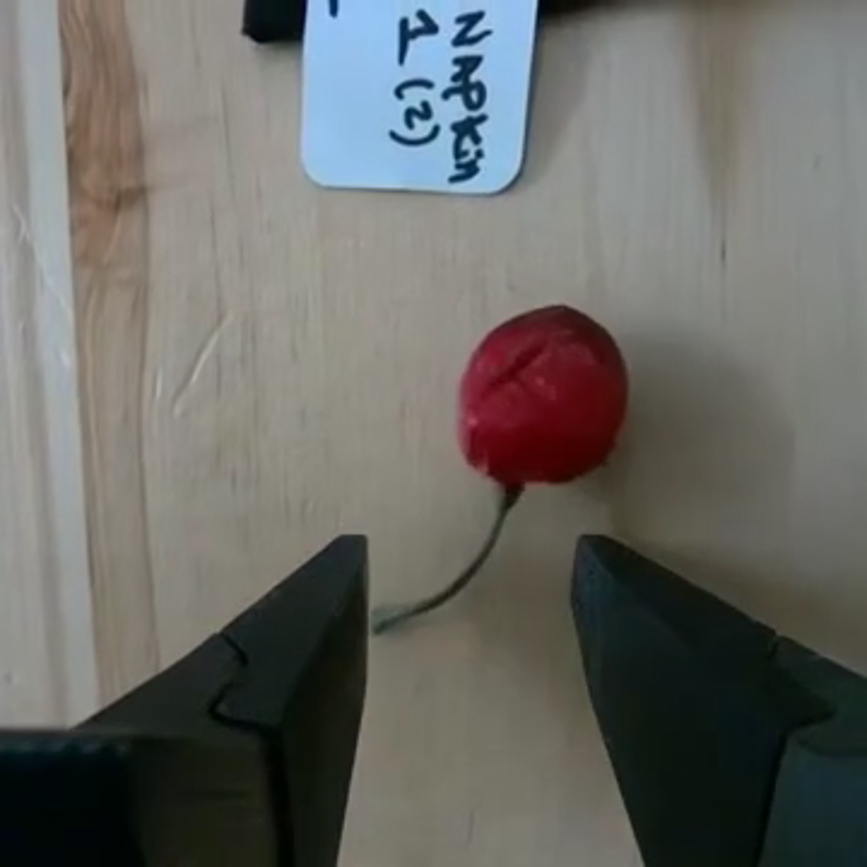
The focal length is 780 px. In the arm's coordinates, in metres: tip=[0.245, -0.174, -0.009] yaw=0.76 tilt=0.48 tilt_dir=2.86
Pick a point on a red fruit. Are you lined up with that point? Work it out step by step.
Red fruit: at (545, 376)
Where the gripper would land: (494, 571)
Gap right in the picture ≈ 0.010 m
Gap up in the picture ≈ 0.026 m
Picture right, in the arm's axes = (cos(yaw), sin(yaw)) = (cos(0.76), sin(0.76)) = (0.725, 0.689)
Picture up, in the arm's axes = (-sin(yaw), cos(yaw)) = (-0.689, 0.725)
Move = gap right × picture right + gap up × picture up = 0.010 × (0.725, 0.689) + 0.026 × (-0.689, 0.725) = (-0.011, 0.026) m
Target = tip + move = (0.245, -0.174) + (-0.011, 0.026) = (0.234, -0.148) m
Length of the move = √((-0.011)² + 0.026²) = 0.028 m
Lined up (within 0.02 m)? 0.028 ≥ 0.02, so no
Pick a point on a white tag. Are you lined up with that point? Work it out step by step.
White tag: at (417, 63)
Where the gripper would land: (494, 571)
Gap right in the picture ≈ -0.009 m
Gap up in the picture ≈ 0.076 m
Picture right, in the arm's axes = (cos(yaw), sin(yaw)) = (cos(0.76), sin(0.76)) = (0.725, 0.689)
Picture up, in the arm's axes = (-sin(yaw), cos(yaw)) = (-0.689, 0.725)
Move = gap right × picture right + gap up × picture up = -0.009 × (0.725, 0.689) + 0.076 × (-0.689, 0.725) = (-0.059, 0.049) m
Target = tip + move = (0.245, -0.174) + (-0.059, 0.049) = (0.186, -0.125) m
Length of the move = √((-0.059)² + 0.049²) = 0.077 m
Lined up (within 0.02 m)? 0.077 ≥ 0.02, so no
